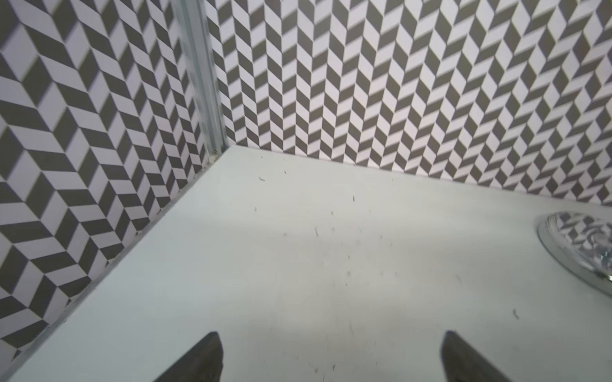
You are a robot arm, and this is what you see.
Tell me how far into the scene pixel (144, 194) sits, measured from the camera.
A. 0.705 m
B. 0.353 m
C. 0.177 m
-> B.
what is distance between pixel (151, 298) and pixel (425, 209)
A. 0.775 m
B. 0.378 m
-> B.
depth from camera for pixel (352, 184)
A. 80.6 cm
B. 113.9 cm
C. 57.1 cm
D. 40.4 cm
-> D.
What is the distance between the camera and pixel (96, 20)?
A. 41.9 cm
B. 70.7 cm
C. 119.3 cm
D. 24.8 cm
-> D.
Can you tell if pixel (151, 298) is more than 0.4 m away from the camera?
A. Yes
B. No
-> B.
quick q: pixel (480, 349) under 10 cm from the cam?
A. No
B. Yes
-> A.
